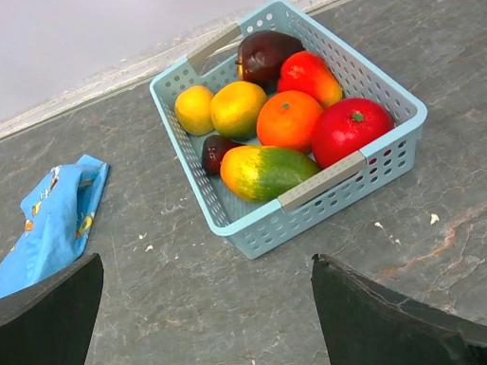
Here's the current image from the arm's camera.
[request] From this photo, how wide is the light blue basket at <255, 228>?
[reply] It measures about 20.9 cm.
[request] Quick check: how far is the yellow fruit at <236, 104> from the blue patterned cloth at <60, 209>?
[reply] Approximately 27.3 cm.
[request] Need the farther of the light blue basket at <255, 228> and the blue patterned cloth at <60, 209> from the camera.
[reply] The blue patterned cloth is more distant.
